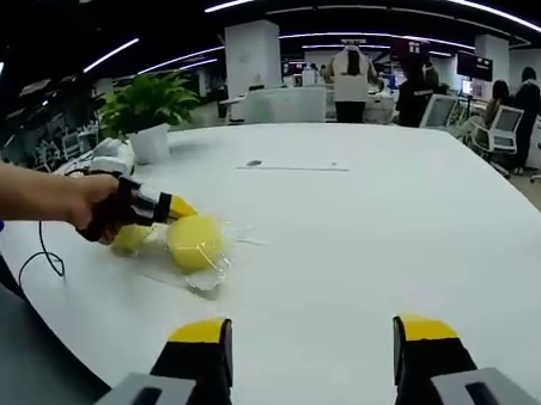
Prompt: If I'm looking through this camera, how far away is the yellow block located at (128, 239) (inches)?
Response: 14.6 in

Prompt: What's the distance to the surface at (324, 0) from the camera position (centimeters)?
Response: 352.1 cm

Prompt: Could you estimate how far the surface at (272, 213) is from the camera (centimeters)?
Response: 42.6 cm

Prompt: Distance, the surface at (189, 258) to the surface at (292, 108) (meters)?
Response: 1.077 m

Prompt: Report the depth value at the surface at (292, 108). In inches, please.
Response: 47.9 in

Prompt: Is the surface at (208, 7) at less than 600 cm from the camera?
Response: yes

